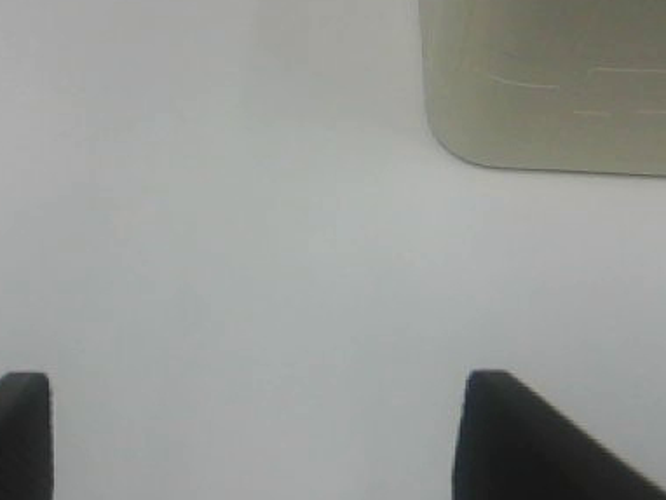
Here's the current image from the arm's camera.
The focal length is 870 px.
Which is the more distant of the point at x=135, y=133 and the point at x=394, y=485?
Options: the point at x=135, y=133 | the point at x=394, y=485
the point at x=135, y=133
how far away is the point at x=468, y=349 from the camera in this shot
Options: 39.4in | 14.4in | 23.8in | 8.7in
14.4in
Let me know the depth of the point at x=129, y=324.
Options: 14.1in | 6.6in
14.1in
